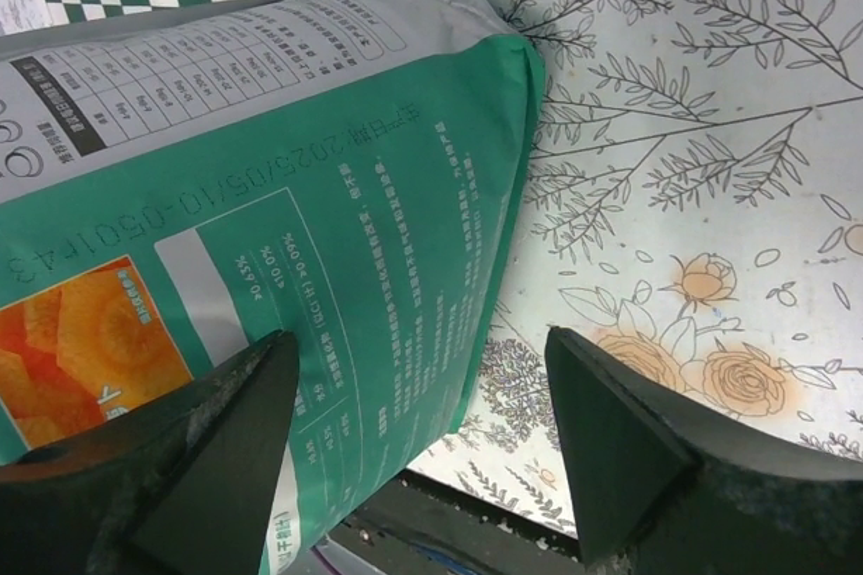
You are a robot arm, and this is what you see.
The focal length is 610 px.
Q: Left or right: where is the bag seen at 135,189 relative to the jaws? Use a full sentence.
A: From the hand's current position, the bag seen at 135,189 is to the left.
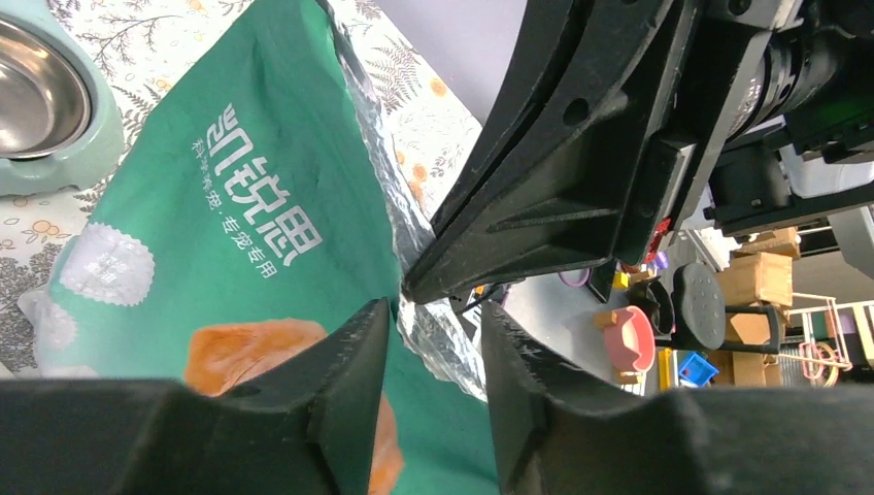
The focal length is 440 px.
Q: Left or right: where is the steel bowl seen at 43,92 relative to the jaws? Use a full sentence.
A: From the hand's current position, the steel bowl seen at 43,92 is to the left.
